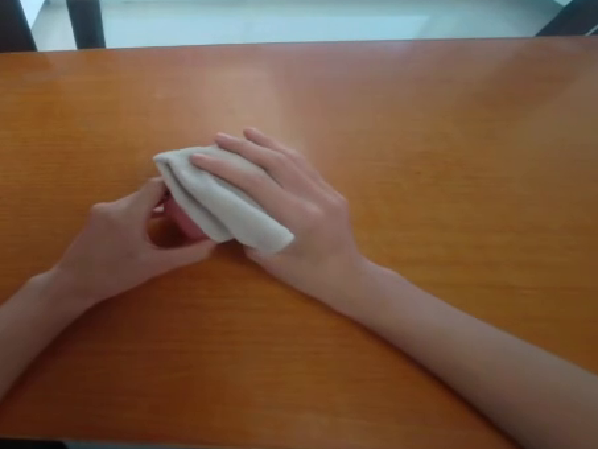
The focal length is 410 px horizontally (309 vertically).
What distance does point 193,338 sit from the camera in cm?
35.7

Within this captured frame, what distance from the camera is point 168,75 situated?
1.692ft

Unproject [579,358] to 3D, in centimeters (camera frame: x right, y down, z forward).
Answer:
(18.6, 12.0, 43.8)

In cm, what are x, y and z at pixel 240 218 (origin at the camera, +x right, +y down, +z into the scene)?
(-3.6, -0.3, 27.5)

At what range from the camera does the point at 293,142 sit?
48.8 centimetres

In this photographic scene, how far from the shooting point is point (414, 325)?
0.345m

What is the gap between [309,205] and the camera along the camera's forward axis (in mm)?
306

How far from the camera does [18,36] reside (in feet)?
1.777

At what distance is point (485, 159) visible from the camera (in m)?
0.535

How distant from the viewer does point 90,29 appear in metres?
0.584

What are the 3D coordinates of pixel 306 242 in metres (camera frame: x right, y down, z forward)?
(0.003, 0.016, 0.311)

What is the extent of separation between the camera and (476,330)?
35.4 centimetres
